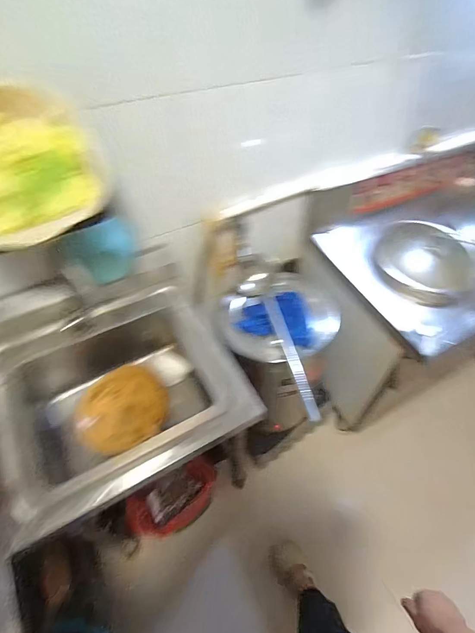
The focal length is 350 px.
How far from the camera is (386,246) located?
3.515ft

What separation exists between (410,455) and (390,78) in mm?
1616

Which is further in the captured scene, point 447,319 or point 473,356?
point 473,356

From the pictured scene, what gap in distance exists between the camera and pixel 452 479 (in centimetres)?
161.3

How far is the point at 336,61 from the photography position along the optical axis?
807 millimetres

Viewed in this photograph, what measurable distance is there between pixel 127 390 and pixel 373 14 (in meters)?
1.004

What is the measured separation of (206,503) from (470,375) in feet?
4.484

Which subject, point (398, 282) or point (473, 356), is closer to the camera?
point (398, 282)

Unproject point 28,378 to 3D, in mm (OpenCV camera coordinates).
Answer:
(-453, 144, 823)

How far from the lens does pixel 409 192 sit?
1.113 metres

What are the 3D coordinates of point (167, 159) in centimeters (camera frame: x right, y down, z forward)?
(-15.0, -34.9, 83.9)

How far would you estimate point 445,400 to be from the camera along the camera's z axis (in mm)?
1601

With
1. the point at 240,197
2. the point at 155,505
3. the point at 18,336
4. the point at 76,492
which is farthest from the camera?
the point at 155,505

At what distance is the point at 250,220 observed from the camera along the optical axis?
37.10 inches

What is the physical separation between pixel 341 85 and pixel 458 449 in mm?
1699

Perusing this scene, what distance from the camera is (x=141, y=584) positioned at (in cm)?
113.9

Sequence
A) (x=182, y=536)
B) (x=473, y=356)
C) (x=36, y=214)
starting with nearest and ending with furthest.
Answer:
(x=36, y=214)
(x=182, y=536)
(x=473, y=356)

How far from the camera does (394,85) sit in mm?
909

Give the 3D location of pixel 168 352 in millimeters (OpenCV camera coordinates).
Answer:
(-183, 108, 992)

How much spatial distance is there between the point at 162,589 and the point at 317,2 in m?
1.656

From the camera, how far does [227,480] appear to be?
4.389ft

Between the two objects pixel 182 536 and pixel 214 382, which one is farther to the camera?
pixel 182 536

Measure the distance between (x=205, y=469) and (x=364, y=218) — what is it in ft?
3.278
